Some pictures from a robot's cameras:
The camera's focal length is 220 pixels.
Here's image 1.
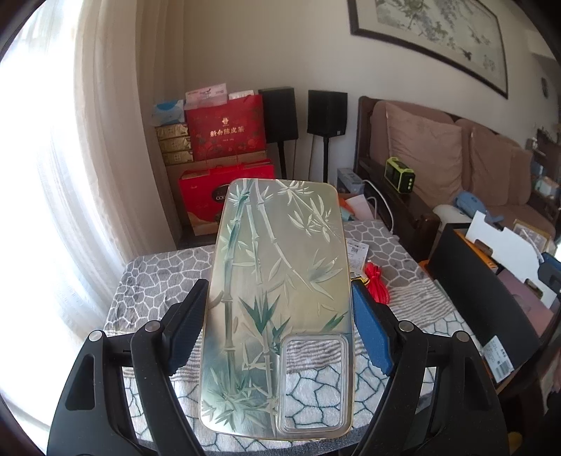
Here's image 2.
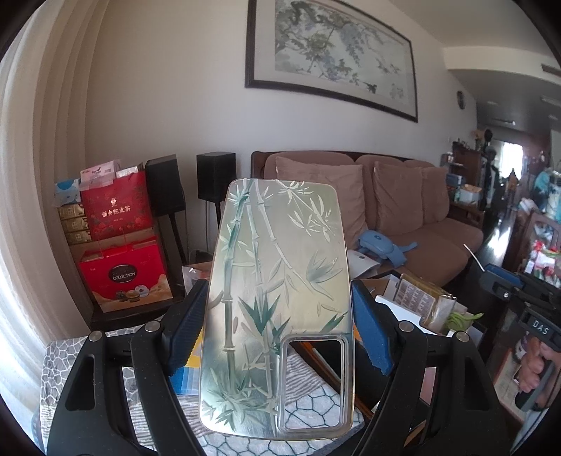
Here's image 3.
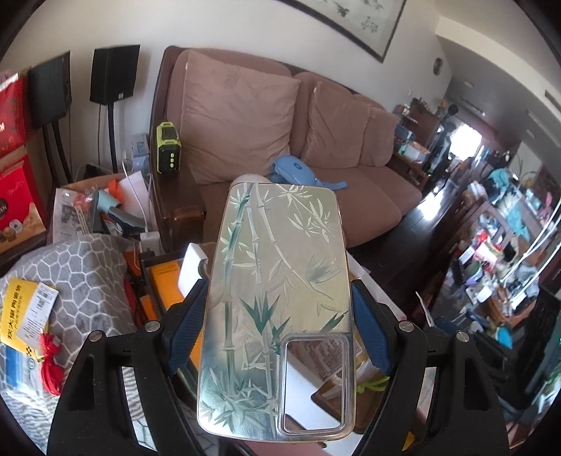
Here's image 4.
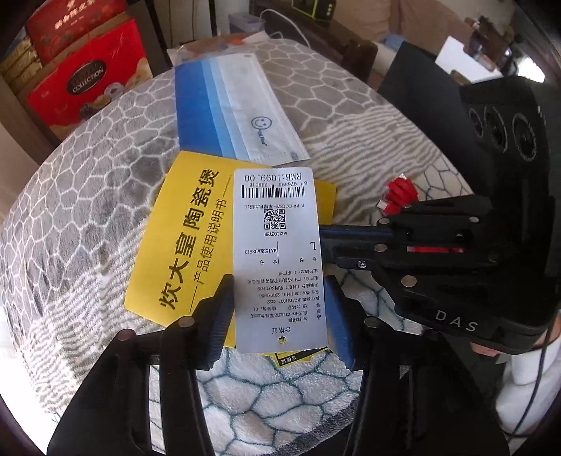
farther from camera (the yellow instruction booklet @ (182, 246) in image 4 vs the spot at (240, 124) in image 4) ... the spot at (240, 124) in image 4
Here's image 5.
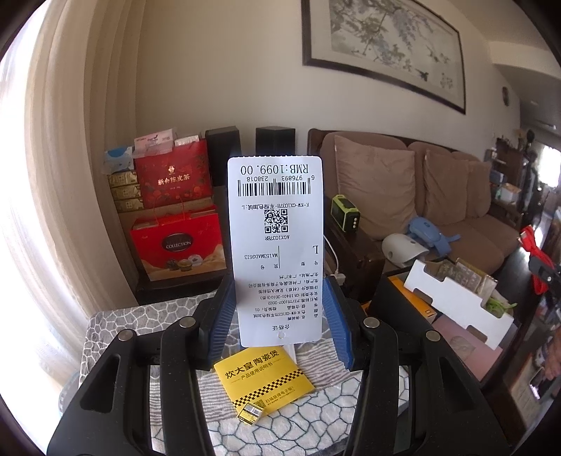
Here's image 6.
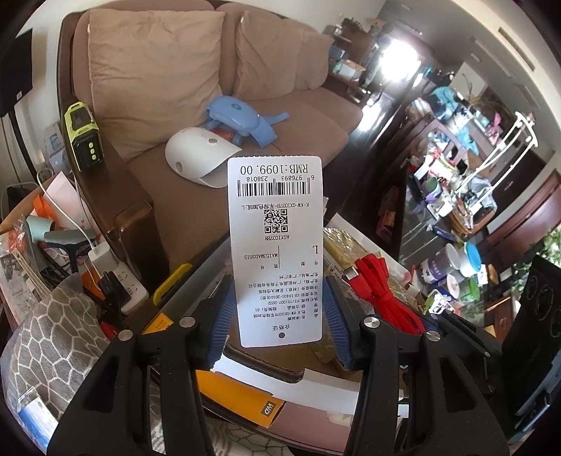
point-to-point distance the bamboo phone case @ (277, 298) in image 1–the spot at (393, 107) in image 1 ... 110.1 centimetres
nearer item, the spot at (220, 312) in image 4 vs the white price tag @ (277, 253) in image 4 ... the spot at (220, 312) in image 4
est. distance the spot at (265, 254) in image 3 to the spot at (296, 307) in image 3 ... 3.4 centimetres
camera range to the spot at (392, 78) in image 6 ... 278.8 centimetres
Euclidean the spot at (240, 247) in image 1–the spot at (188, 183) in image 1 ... 62.4 centimetres
